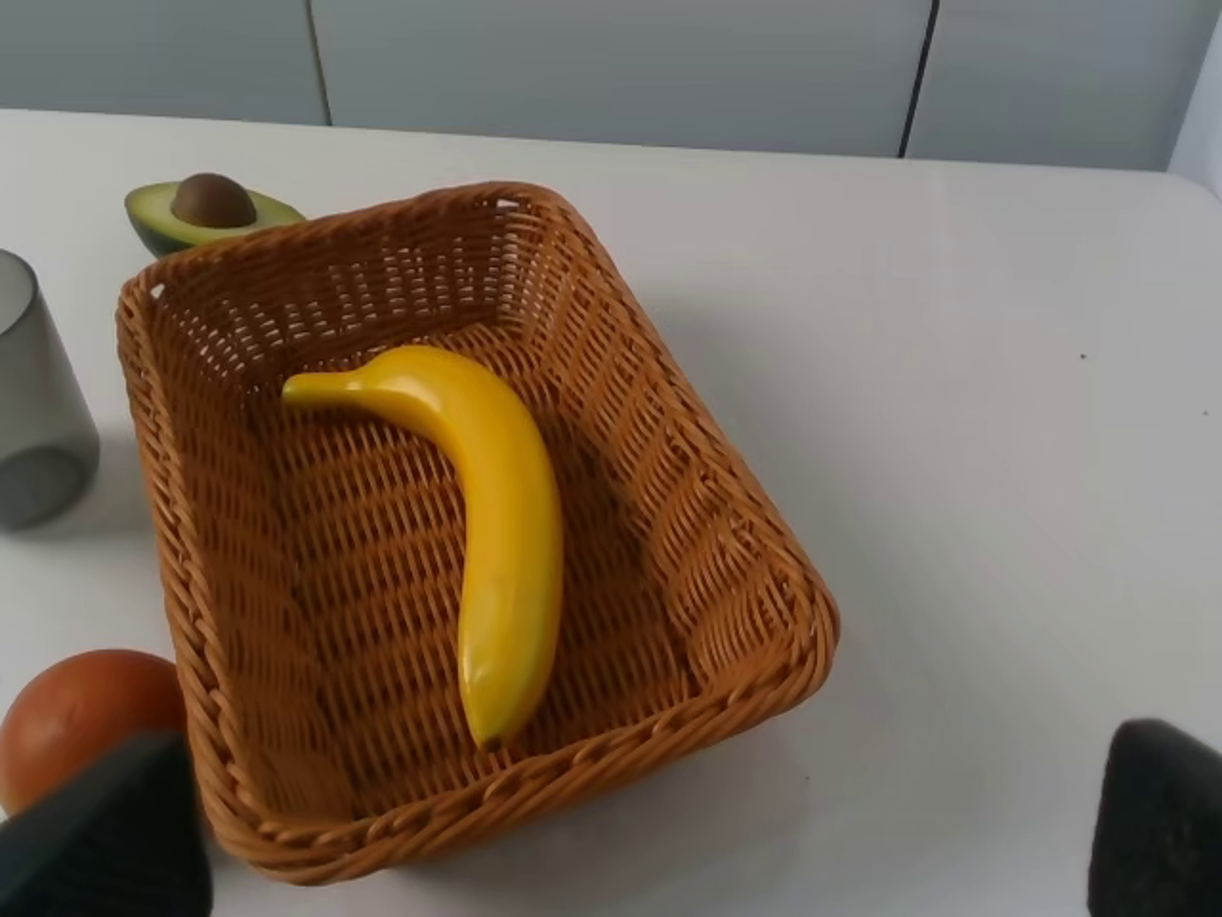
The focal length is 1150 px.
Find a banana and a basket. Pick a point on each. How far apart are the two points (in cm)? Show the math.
Banana: pixel (487, 518), depth: about 42.2 cm
Basket: pixel (734, 556), depth: about 41.0 cm
Difference across the image: about 9.0 cm
Depth difference = 42.2 - 41.0 = 1.2 cm
Total distance = sqrt(difference across the image^2 + depth difference^2) = sqrt(9.0^2 + 1.2^2) = 9.1 cm
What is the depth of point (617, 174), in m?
0.679
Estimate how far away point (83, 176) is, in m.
0.665
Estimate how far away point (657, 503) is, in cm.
45.1
